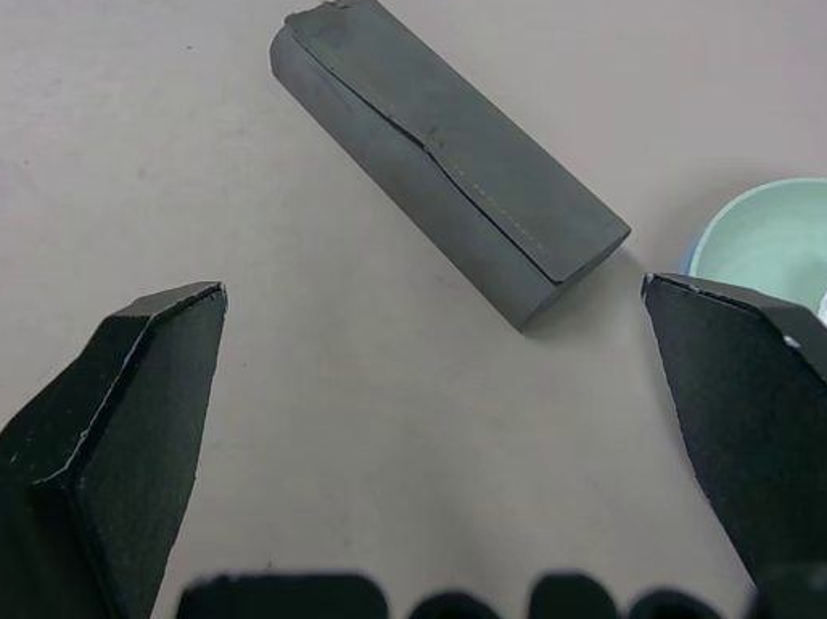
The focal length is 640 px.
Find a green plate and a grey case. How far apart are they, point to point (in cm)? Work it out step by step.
Green plate: pixel (785, 237), depth ≈ 25.1 cm
Grey case: pixel (486, 193), depth ≈ 21.8 cm
Difference across the image ≈ 12.8 cm
Depth difference = 25.1 − 21.8 = 3.3 cm
Straight-line distance = √(difference across the image² + depth difference²) = √(12.8² + 3.3²) = 13.2 cm
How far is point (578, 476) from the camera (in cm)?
19.4
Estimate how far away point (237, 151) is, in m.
0.244
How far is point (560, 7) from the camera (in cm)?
33.7
